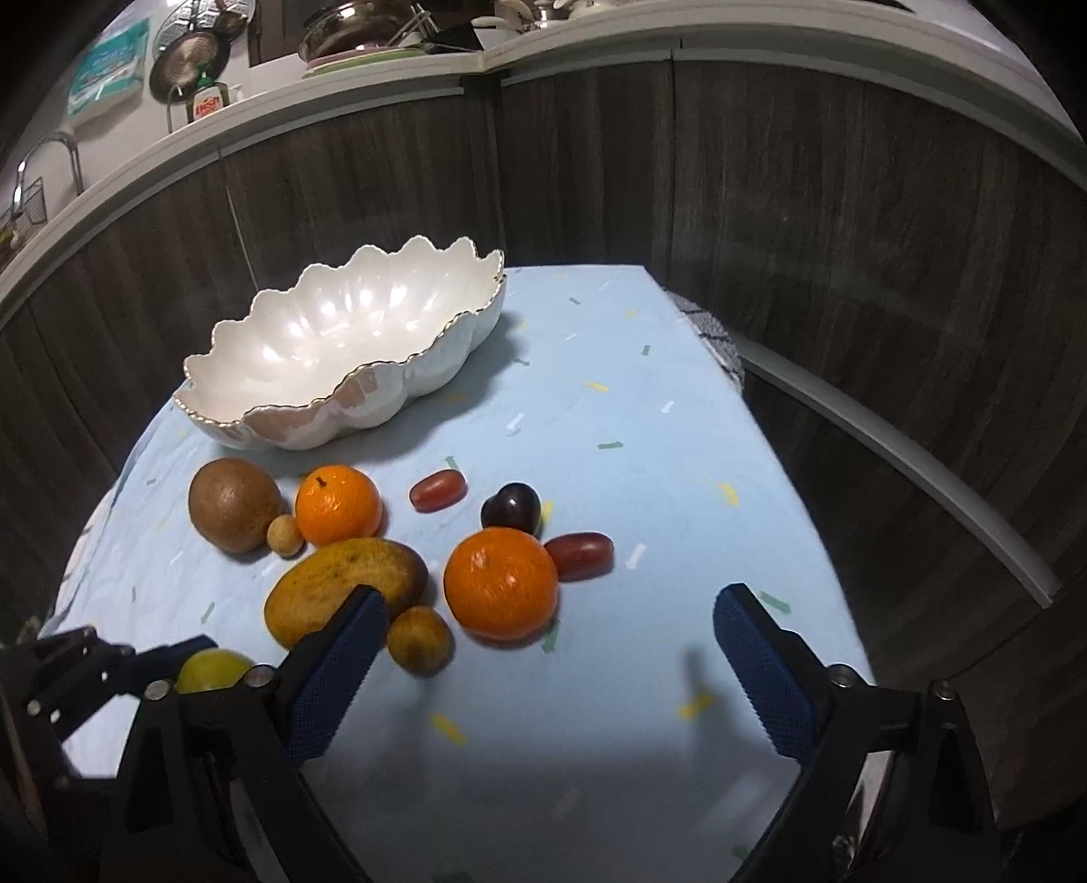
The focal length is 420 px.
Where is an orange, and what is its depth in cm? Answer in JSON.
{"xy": [500, 581], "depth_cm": 14.4}
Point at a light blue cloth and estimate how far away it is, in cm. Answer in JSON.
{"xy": [609, 749], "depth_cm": 12.4}
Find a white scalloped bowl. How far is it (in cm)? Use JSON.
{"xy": [326, 356], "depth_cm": 34.0}
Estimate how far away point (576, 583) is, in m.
0.177
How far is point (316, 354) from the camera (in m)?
0.347
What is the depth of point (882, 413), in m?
0.302
